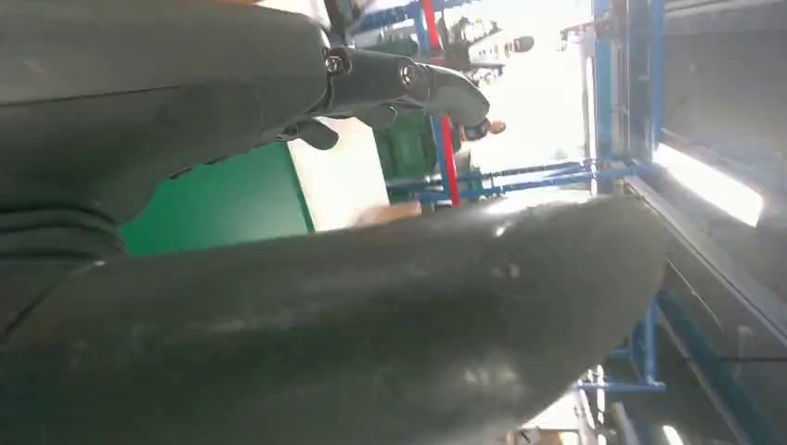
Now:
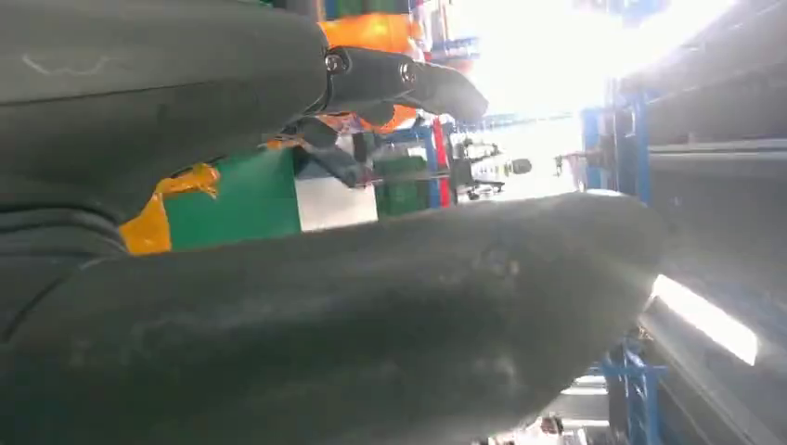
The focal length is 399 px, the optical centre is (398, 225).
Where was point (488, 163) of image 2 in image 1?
[487, 43]
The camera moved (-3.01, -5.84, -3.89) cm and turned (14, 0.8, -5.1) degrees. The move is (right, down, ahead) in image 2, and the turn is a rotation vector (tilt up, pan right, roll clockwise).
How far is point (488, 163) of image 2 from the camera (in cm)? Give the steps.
Same point in image 1: (487, 43)
Lens distortion: small
With the camera's turn undone = (487, 43) rotated by (-14, -0.8, 5.1) degrees = (485, 159)
Parallax in y = 159 - 163 = -4 px, too small to triangulate
Depth ≈ 462.2 cm
